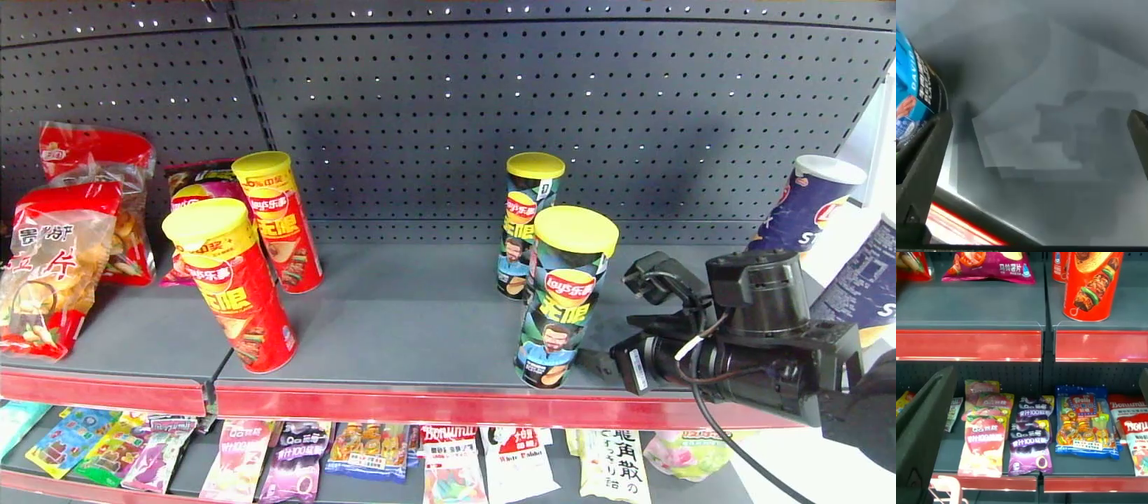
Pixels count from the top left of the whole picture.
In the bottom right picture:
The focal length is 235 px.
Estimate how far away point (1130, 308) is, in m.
0.326
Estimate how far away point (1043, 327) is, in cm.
30.2
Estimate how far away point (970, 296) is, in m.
0.375
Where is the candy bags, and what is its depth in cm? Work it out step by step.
Location: (1032, 444)
Opposite edges: (1009, 434), (1051, 436)
Apparent span = sqrt((1051 - 1009)**2 + (436 - 434)**2) = 42 px
True span ~ 11.8 cm
Depth = focal length * true span / apparent span = 235 * 11.8 / 42 = 66.0 cm
